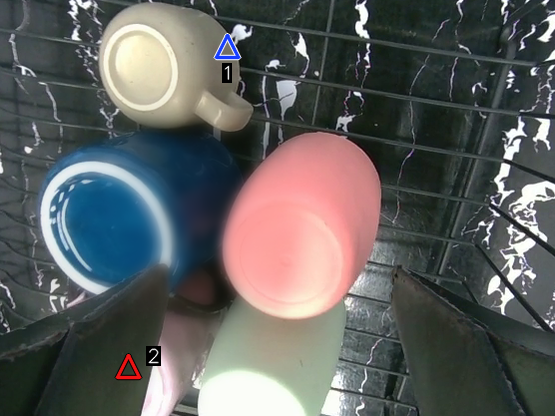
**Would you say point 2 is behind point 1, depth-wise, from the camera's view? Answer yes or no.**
No

